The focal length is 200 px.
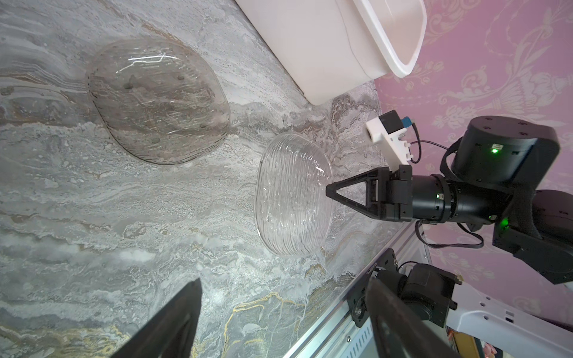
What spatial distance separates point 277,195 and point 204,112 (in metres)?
0.167

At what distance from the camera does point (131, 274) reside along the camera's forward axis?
0.221 meters

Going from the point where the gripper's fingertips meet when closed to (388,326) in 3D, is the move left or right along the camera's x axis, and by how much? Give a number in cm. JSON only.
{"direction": "right", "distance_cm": 4.0}

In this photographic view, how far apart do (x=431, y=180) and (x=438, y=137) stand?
409 millimetres

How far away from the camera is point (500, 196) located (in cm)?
23.7

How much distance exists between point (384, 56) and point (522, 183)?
8.02 inches

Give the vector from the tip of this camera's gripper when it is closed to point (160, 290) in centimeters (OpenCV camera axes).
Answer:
(-14.4, 7.5, 14.1)

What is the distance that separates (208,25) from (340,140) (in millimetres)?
325

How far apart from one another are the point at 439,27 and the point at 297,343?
740 millimetres

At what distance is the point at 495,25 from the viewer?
444mm

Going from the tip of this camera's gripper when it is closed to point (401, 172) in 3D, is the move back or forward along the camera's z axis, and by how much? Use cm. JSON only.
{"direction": "forward", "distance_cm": 15.0}

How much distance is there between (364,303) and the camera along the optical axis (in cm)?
42.1

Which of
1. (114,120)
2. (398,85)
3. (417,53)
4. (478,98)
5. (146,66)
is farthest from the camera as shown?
(398,85)

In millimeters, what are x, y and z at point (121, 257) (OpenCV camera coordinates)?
(-177, 84, 219)

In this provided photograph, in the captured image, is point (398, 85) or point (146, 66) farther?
point (398, 85)

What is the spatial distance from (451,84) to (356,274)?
1.680 feet

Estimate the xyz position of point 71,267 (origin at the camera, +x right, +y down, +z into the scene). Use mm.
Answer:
(-208, 84, 196)

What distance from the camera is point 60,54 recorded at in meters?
0.209

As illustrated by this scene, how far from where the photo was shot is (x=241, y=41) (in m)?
0.342

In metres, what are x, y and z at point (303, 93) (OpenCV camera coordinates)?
(0.039, -0.156, 0.412)

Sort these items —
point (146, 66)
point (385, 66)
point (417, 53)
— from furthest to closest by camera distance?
point (417, 53) → point (385, 66) → point (146, 66)

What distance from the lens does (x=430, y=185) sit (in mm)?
257

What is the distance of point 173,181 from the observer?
0.257 meters

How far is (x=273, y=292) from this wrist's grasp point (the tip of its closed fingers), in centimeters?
25.7

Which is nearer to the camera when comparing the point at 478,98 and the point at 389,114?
the point at 389,114

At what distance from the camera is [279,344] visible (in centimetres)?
31.4

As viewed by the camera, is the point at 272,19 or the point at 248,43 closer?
the point at 272,19
